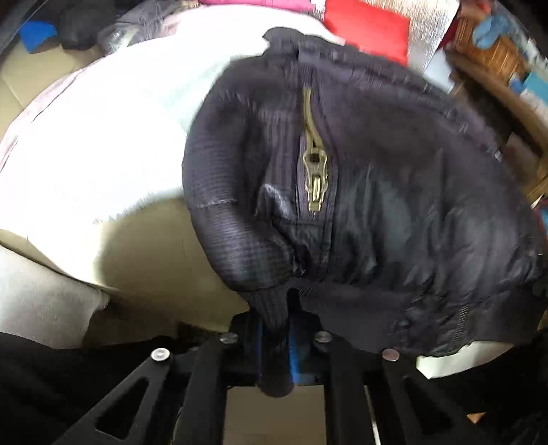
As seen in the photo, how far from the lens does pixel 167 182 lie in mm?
125

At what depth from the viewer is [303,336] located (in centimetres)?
7.4

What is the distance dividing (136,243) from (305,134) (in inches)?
4.61

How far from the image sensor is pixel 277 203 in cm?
9.8

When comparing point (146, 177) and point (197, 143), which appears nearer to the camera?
point (197, 143)

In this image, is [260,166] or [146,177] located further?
[146,177]

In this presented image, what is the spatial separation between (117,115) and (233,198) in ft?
0.577

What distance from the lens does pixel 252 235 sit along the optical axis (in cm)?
8.6

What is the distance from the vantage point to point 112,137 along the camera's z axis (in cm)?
13.8

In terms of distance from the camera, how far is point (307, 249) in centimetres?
10.2

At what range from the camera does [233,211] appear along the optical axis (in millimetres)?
88

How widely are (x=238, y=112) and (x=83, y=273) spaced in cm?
14.4

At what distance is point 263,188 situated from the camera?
0.325 ft

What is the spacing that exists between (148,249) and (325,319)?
0.111 meters

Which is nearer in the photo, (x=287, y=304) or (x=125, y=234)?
(x=287, y=304)

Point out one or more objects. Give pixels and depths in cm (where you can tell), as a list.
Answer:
- black quilted jacket (398,192)
- white fleece blanket (93,153): 13.3 cm
- wicker basket (490,52)
- brass zipper (314,181): 10.3 cm
- red pillow (365,24)

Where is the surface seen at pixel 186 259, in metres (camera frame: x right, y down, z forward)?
(-0.050, 0.021, 0.118)

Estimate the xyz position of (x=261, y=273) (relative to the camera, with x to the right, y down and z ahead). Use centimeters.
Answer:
(-0.5, 2.0, 8.5)
